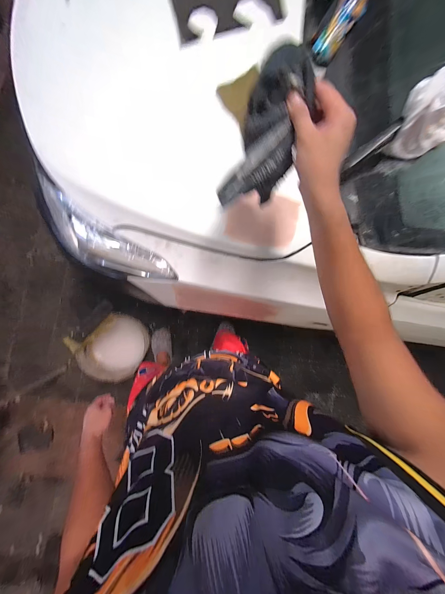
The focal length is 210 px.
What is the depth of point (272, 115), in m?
0.289
